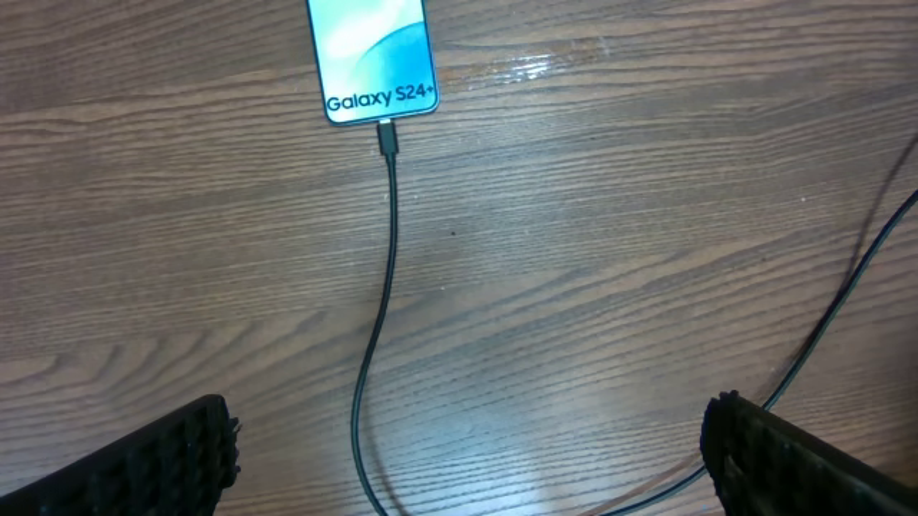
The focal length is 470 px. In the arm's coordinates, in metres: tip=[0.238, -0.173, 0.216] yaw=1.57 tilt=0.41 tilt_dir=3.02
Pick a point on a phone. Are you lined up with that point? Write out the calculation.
Phone: at (370, 37)
Spot straight below the gripper: (441, 292)
Offset right in the image ≈ -0.046 m
Offset up in the image ≈ 0.166 m
Image right, in the arm's axes = (cos(yaw), sin(yaw)) = (cos(1.57), sin(1.57)) = (0.001, 1.000)
Image up, in the arm's axes = (-sin(yaw), cos(yaw)) = (-1.000, 0.001)
Move = offset right * image right + offset up * image up = -0.046 * (0.001, 1.000) + 0.166 * (-1.000, 0.001) = (-0.166, -0.046) m
Target = tip + move = (0.238, -0.173) + (-0.166, -0.046) = (0.072, -0.219) m
Distance to move = sqrt((-0.166)^2 + (-0.046)^2) = 0.172 m
Lined up (within 0.02 m)? 0.172 >= 0.02, so no
